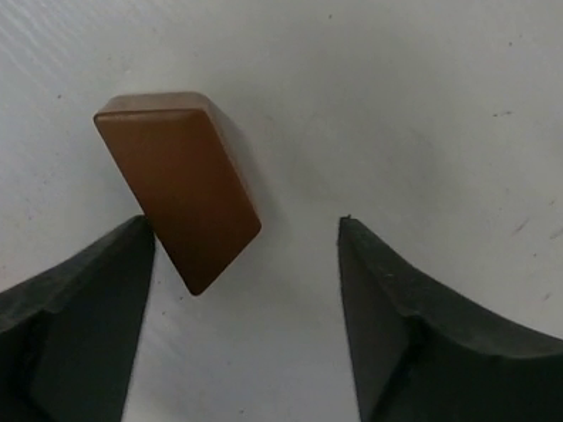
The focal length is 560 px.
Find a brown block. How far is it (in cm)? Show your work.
Location: (162, 139)
Opposite edges: (141, 204), (229, 155)
Span in pixels = sqrt((229 - 141)**2 + (204 - 155)**2) = 101 px
Real span ~ 2.4 cm
Depth = focal length * real span / span in pixels = 560 * 2.4 / 101 = 13.3 cm
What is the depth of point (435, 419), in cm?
6.5
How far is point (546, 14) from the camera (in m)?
0.162
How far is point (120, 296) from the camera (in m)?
0.116
